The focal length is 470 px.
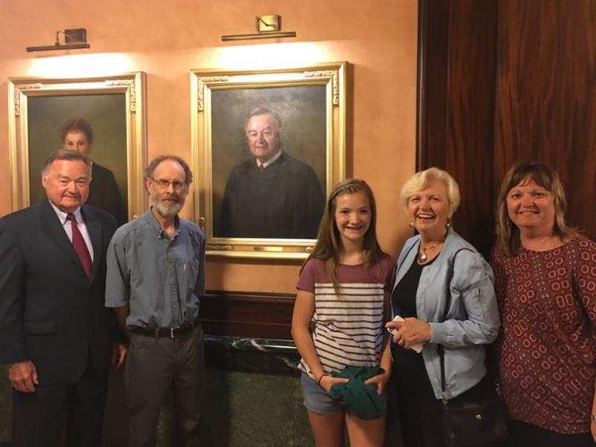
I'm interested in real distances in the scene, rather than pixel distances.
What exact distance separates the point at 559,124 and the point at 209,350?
2331 millimetres

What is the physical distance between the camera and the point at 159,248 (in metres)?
2.48

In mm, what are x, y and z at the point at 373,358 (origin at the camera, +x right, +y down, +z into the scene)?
(345, 617, 2139)

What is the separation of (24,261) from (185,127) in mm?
1229

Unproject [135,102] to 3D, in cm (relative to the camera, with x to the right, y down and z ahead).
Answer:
(-104, -78, 302)

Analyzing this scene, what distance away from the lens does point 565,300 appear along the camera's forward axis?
71.5 inches

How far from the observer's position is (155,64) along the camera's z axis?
9.84 ft

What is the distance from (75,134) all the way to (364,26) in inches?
77.9

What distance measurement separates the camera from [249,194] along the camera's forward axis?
9.56 ft

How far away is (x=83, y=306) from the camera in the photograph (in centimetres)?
239

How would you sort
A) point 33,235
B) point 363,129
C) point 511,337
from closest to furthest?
point 511,337, point 33,235, point 363,129

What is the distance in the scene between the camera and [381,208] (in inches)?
111

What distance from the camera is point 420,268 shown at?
2.06m

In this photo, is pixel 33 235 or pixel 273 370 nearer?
pixel 33 235

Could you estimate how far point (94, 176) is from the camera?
10.2ft

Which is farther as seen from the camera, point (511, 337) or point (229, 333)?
point (229, 333)

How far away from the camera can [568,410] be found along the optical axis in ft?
6.00

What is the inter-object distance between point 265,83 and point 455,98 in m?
1.11

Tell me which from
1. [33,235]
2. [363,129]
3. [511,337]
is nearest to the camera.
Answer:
[511,337]

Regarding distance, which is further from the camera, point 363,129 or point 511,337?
point 363,129

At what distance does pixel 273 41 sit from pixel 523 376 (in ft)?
7.34

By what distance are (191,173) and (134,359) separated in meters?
1.05

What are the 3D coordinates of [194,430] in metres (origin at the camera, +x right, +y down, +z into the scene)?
(-0.58, 1.16, 2.62)
